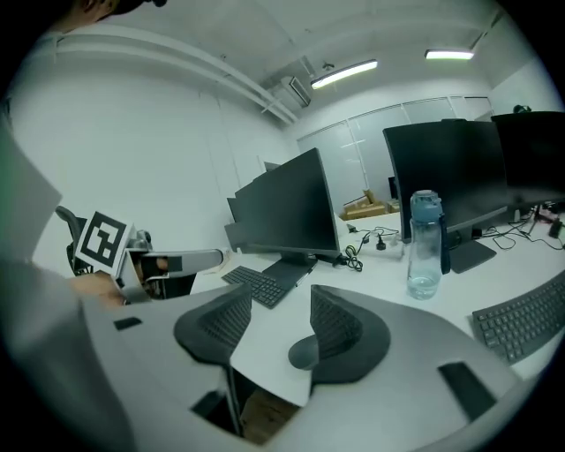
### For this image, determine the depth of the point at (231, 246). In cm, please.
106.5 centimetres.

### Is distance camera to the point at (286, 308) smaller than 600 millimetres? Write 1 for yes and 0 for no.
1

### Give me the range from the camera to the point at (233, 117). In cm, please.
162.7 centimetres.

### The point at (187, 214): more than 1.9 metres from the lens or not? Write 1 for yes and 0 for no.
0

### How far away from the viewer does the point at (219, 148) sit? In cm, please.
139.4 centimetres.

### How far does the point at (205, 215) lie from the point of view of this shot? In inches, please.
46.3 inches.

